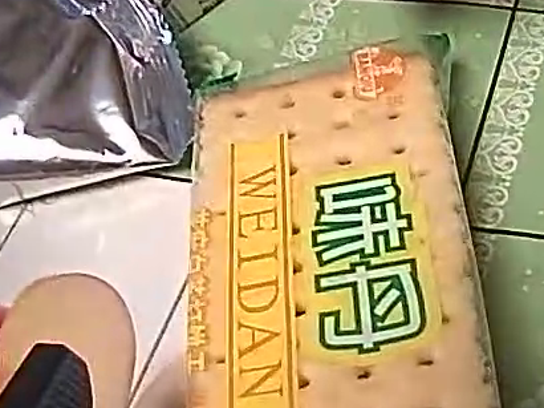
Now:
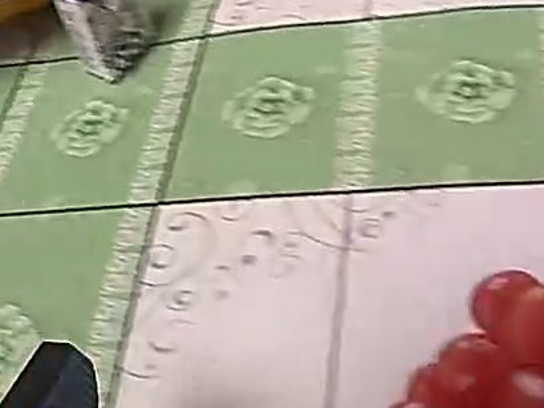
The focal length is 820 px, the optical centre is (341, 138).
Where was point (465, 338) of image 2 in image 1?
out of view
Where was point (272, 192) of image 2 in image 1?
out of view
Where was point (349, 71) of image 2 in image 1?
out of view
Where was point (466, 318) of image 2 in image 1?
out of view
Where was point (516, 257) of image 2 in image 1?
out of view
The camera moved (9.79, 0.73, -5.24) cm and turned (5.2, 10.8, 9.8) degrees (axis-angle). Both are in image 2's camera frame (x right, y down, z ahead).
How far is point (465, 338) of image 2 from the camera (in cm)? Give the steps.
Same point in image 1: out of view, so can't triangulate
Depth ≈ 15.3 cm
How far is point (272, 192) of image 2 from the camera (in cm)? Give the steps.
Same point in image 1: out of view, so can't triangulate
Depth ≈ 18.5 cm
